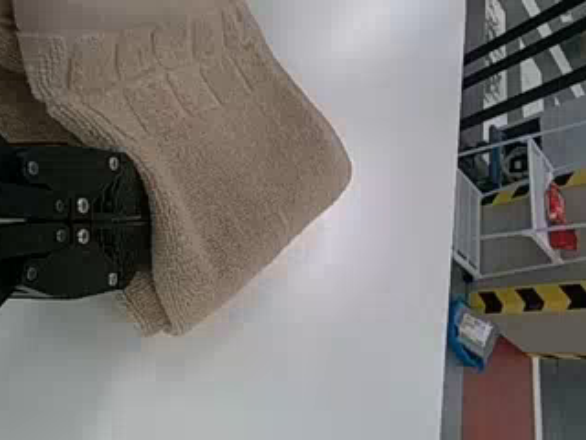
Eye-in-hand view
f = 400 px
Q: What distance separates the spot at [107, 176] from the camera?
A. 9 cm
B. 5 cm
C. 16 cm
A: C
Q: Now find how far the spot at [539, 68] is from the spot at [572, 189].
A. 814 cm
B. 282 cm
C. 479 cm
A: B
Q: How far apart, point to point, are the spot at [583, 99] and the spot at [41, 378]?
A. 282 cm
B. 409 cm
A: A
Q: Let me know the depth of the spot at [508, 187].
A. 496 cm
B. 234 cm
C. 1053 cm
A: B
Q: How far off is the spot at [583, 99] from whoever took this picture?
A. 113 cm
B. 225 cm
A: B
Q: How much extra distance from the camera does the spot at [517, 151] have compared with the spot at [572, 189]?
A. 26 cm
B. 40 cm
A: B
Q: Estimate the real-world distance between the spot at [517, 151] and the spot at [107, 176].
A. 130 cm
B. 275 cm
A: B
